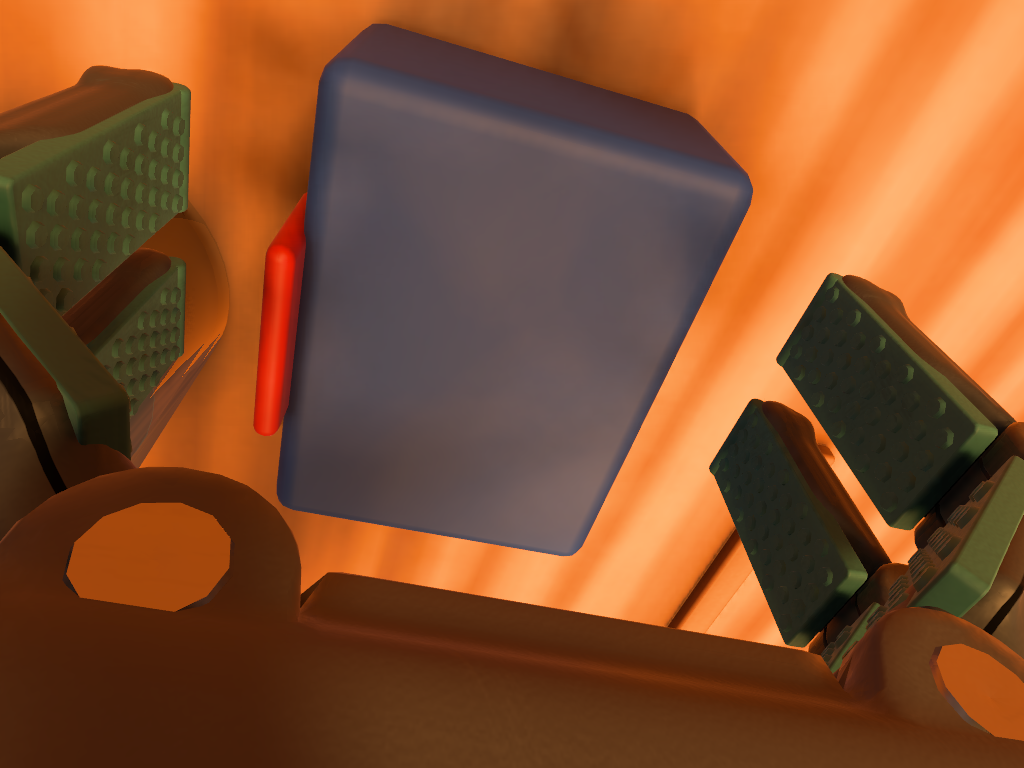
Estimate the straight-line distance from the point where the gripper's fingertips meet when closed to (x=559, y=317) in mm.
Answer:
27

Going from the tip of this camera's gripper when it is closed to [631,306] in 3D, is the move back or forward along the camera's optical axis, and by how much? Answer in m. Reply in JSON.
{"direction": "forward", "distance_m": 0.022}

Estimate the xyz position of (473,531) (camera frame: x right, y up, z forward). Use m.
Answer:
(-0.011, -0.042, 0.191)

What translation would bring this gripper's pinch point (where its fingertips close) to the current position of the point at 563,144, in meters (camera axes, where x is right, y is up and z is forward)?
(0.013, 0.032, 0.002)

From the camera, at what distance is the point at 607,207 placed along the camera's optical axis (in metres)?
0.137

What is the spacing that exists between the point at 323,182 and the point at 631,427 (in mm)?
92

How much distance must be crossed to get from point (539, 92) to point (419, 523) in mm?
115

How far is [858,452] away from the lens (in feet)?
0.355

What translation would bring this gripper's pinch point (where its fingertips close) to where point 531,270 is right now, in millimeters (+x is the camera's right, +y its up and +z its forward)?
(7, 11, 16)

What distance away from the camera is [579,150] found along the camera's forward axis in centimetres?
13.1

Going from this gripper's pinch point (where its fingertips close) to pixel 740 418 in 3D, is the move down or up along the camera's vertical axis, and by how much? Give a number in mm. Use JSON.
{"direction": "down", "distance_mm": 21}

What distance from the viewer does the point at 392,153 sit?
0.426 ft

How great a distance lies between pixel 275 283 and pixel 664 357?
8.8 centimetres

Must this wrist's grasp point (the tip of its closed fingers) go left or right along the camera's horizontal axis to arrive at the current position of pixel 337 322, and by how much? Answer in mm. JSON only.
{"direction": "left", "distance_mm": 36}

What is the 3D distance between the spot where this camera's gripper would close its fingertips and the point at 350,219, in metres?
0.037

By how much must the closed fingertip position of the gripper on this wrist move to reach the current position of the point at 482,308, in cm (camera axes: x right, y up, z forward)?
(-0.4, 0.3, 2.1)

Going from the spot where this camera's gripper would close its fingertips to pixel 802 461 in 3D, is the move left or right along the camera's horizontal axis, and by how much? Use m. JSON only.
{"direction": "right", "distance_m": 0.057}

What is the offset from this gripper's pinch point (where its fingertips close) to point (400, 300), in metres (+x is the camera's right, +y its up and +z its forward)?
(-0.022, 0.005, 0.020)

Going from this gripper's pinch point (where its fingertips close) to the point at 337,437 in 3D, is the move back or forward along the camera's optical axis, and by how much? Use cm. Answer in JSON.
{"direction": "forward", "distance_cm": 4.2}

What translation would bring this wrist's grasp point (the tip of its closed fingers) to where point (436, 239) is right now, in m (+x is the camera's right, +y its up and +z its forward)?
(-0.013, 0.016, 0.012)
